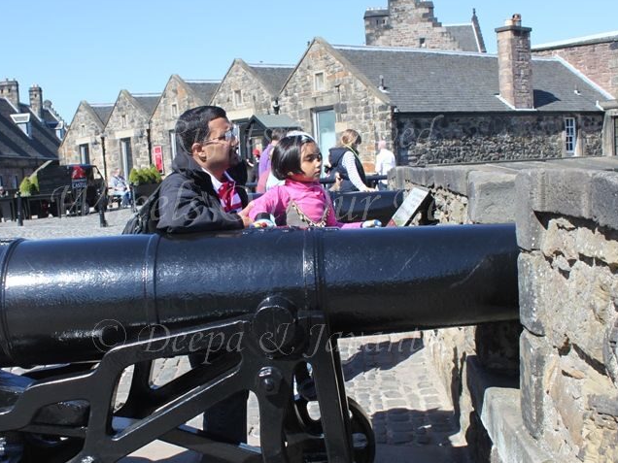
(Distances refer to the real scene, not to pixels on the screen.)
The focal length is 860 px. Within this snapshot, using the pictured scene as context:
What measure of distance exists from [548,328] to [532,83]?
102ft

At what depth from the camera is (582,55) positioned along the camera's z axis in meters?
36.7

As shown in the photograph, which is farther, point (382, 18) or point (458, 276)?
point (382, 18)

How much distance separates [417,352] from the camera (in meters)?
6.59

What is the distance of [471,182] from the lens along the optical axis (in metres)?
4.02

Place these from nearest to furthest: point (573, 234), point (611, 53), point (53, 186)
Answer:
point (573, 234)
point (53, 186)
point (611, 53)

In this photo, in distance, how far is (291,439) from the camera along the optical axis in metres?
3.12

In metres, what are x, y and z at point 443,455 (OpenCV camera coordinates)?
(0.65, 1.09, 4.16)

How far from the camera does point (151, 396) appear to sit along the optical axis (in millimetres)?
3346

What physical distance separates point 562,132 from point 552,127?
679 mm

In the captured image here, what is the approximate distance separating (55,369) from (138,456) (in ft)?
3.55

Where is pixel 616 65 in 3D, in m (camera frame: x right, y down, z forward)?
(12.40, -6.70, 35.31)

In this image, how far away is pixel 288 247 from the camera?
2.93 metres

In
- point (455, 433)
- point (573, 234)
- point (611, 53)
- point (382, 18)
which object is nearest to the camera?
point (573, 234)

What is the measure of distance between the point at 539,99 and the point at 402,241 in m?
31.1

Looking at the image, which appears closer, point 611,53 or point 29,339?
point 29,339

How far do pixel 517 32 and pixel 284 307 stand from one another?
30751mm

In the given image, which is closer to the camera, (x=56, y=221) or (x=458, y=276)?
(x=458, y=276)

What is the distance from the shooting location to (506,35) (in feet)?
103

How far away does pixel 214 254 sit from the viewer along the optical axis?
2931mm

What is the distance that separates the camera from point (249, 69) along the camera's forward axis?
3412 centimetres

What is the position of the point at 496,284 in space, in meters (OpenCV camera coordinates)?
(0.65, 0.19, 3.02)

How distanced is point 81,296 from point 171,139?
1430 inches
